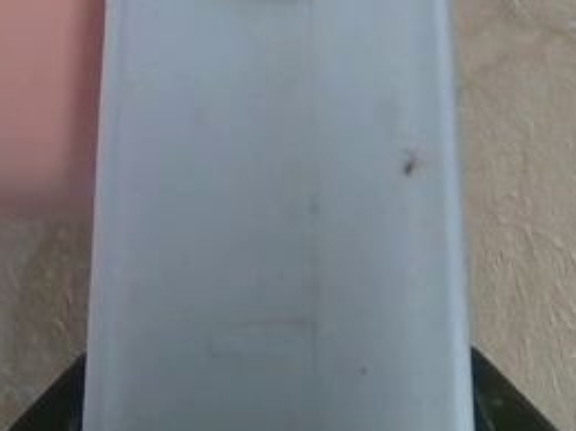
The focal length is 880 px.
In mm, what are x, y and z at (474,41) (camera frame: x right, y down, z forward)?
(34, -32, 158)

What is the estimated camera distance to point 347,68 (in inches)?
2.92

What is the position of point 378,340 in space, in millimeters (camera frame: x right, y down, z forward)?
(7, 10, 72)

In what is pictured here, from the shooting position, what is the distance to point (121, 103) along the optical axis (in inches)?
2.97

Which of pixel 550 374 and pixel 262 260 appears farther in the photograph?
pixel 550 374

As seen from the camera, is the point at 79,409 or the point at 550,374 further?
the point at 550,374

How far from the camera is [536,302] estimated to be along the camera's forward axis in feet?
0.498

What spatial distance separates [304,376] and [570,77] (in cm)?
10.2

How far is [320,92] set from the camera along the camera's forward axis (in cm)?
7.4

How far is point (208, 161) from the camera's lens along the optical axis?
0.074 meters

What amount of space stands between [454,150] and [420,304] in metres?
0.013

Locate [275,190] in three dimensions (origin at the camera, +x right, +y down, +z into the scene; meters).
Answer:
(-0.001, -0.002, 0.074)

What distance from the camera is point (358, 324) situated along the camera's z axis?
0.072 m

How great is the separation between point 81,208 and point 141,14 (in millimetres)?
32

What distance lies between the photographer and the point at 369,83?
74mm

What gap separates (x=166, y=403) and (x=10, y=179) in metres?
0.039

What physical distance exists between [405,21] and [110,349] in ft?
0.122

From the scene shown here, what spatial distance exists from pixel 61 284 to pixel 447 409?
114 millimetres

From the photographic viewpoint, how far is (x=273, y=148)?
74mm

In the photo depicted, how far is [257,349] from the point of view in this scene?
7.2cm
